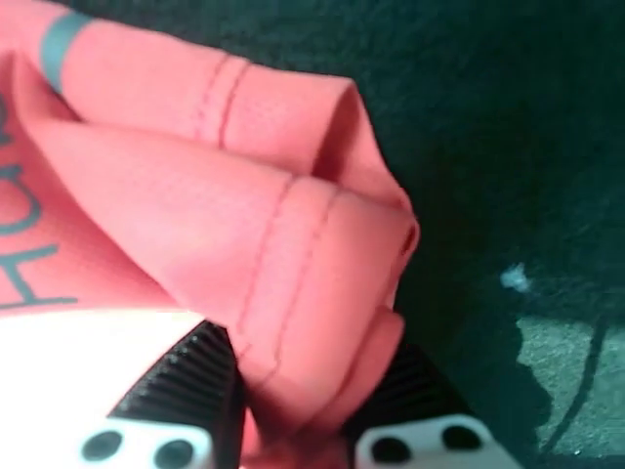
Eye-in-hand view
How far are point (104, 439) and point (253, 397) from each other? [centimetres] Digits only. 3.2
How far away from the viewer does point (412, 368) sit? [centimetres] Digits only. 9.4
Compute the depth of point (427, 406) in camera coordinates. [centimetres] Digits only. 8.4
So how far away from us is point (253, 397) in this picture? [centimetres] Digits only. 9.8
